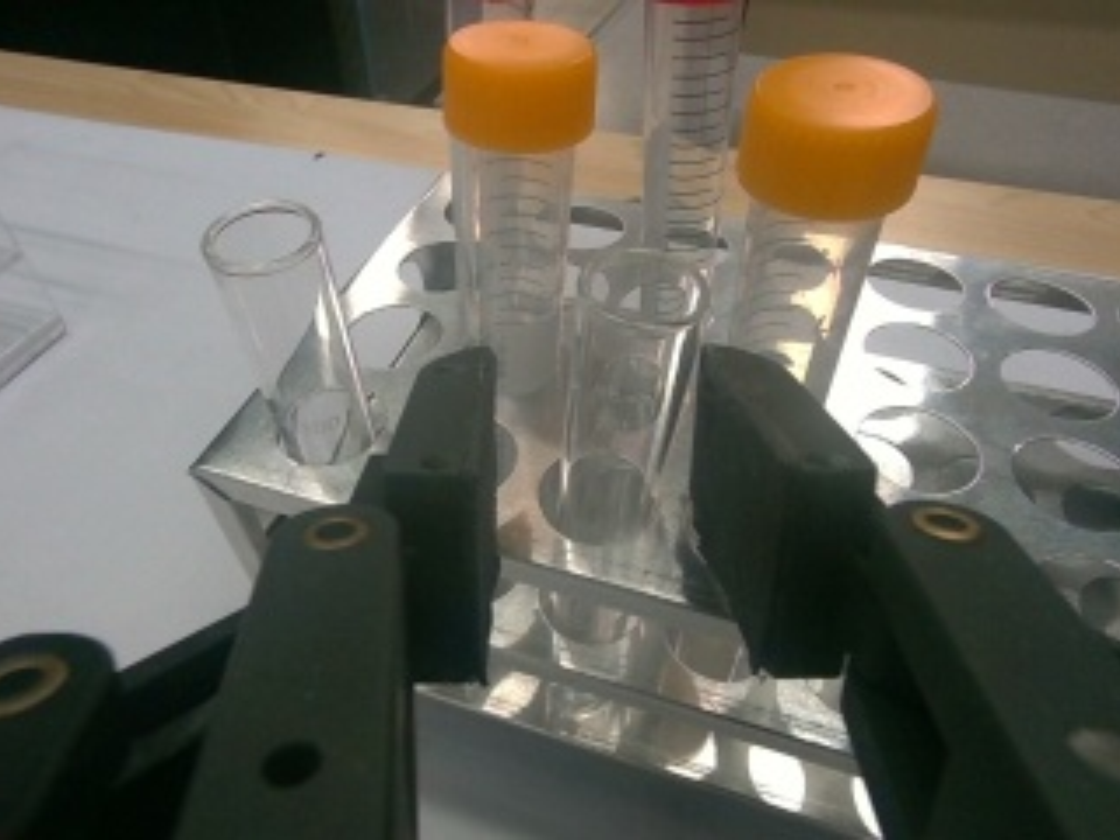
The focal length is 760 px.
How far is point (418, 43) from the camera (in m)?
1.700
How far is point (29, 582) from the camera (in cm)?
19.3
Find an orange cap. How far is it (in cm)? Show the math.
Position in the image: (519, 61)
Edges: (446, 87), (593, 87)
Size in pixels = 593 − 446 = 147 px
Actual size ≈ 2.0 cm
Depth = focal length × actual size / size in pixels = 760 × 2.0 / 147 = 10.3 cm
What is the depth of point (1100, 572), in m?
0.105
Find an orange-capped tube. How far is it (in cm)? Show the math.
Position in the image: (838, 110)
Edges: (761, 353), (860, 57)
Size in pixels = √((860 − 761)² + (353 − 57)²) = 312 px
Actual size ≈ 3.7 cm
Depth = focal length × actual size / size in pixels = 760 × 3.7 / 312 = 9.0 cm
